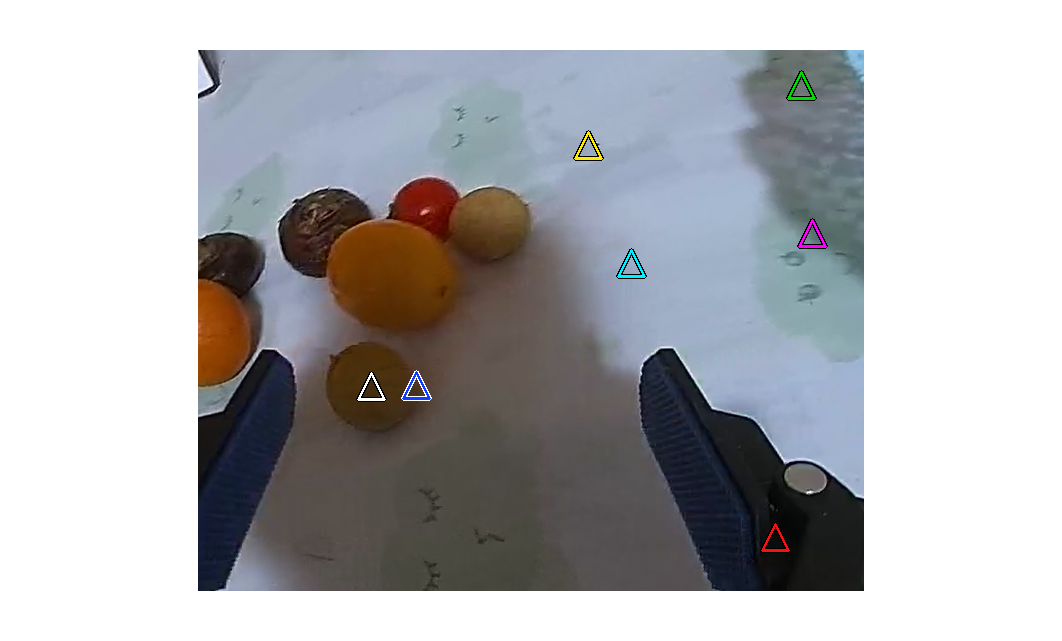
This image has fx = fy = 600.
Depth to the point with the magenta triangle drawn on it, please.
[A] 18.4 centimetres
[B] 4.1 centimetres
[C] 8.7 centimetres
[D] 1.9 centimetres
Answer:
A
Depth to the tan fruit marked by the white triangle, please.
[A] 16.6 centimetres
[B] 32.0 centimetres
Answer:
A
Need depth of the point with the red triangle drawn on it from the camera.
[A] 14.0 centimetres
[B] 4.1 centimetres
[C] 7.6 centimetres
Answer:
C
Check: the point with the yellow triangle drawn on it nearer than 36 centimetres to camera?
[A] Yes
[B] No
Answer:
A
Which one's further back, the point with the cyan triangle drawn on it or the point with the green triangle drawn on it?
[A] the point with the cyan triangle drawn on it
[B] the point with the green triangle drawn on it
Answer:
B
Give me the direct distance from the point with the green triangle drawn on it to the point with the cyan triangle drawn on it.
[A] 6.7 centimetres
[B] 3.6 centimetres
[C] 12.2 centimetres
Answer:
C
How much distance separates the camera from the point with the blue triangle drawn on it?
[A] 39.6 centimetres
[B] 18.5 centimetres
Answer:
B
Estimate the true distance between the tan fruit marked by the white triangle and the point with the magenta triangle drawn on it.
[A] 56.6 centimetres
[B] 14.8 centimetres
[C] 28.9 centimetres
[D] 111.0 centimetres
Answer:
B
